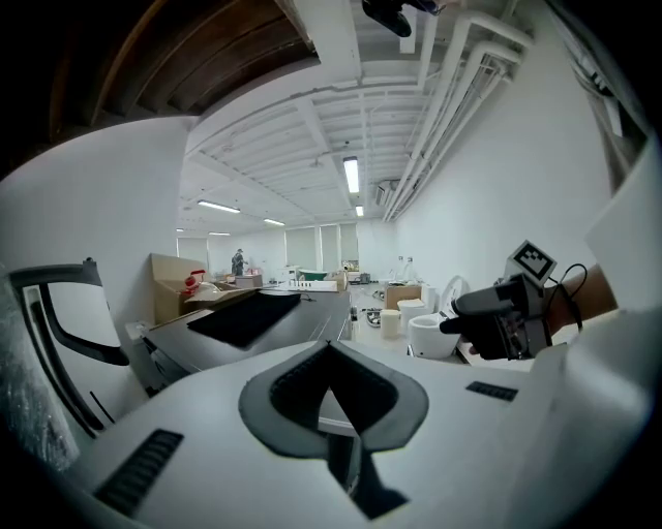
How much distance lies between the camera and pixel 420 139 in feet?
4.298

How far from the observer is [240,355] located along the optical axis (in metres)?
0.250

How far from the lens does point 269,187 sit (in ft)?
10.531

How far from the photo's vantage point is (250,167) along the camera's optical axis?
228.3 centimetres

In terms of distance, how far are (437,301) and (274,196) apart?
4.137 m

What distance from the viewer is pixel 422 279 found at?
3054mm

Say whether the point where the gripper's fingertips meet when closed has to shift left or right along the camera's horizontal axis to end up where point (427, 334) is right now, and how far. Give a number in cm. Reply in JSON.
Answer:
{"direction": "right", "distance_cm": 118.8}

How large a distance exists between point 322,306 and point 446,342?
6.423 feet

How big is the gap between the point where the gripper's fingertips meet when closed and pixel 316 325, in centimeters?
30.1

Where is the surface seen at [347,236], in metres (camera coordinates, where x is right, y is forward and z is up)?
(0.563, 5.052, 1.012)

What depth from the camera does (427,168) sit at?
205.4 cm

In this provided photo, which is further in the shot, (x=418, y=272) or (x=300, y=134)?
(x=418, y=272)

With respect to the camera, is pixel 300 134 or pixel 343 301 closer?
pixel 343 301

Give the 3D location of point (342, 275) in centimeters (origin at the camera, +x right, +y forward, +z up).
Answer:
(45.0, 537.2, -29.9)

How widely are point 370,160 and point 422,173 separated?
93.8 cm

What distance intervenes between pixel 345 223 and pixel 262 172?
123.56 inches

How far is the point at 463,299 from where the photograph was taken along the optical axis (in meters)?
0.144

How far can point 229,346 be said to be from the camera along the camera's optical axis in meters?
0.276

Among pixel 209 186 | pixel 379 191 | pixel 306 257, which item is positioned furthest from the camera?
pixel 306 257

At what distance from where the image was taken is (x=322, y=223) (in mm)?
5019

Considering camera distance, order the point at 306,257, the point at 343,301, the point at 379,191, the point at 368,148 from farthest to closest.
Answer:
the point at 306,257 → the point at 379,191 → the point at 368,148 → the point at 343,301

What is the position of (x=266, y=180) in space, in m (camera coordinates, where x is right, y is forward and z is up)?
(-1.301, 2.838, 1.779)

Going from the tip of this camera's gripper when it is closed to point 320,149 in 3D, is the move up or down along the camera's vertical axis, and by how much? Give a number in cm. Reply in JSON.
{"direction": "up", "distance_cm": 158.6}

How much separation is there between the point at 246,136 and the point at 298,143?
700 millimetres

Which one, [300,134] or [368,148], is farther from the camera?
[368,148]

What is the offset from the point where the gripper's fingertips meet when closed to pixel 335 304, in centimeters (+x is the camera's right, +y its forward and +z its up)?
(1.3, 44.7, -8.3)

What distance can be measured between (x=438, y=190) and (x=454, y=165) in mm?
614
